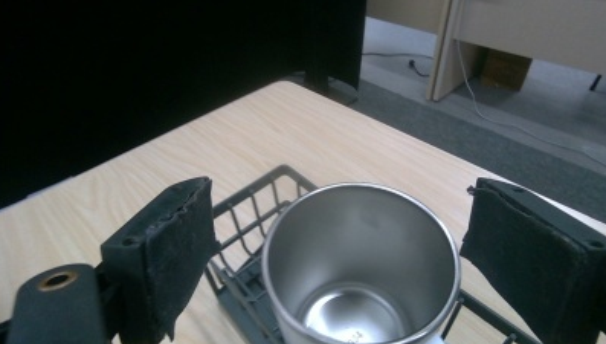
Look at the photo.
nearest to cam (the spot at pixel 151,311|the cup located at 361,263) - The spot at pixel 151,311.
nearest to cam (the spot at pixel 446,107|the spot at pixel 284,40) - The spot at pixel 284,40.
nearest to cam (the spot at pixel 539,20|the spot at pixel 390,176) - The spot at pixel 390,176.
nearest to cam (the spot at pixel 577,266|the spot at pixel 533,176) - The spot at pixel 577,266.
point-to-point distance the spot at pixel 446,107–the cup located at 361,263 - 160 centimeters.
